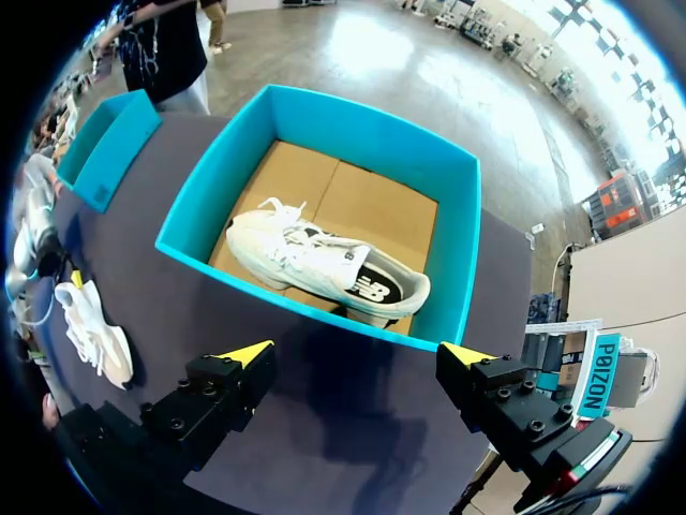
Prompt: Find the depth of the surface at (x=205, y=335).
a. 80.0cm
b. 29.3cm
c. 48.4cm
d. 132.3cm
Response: b

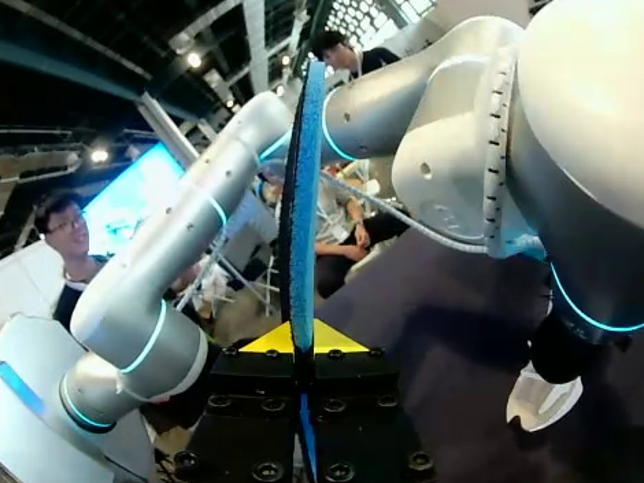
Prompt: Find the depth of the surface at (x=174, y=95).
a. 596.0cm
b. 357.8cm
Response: a

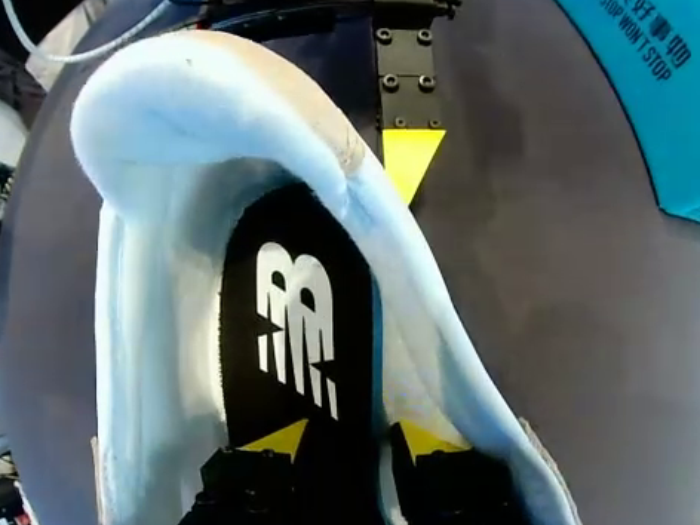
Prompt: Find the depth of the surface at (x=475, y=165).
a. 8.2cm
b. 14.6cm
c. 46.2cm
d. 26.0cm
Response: b

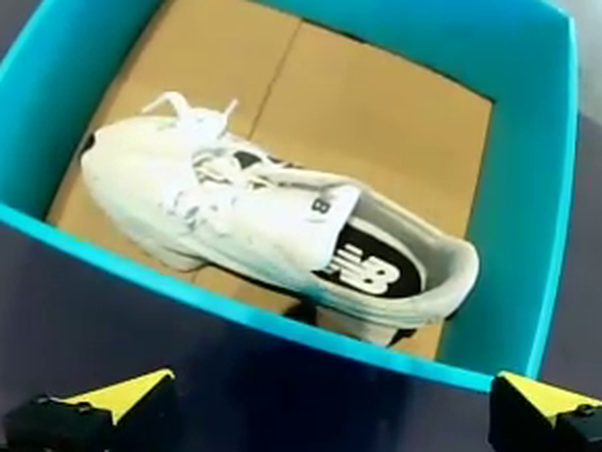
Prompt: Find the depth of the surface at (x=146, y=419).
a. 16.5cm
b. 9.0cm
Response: b

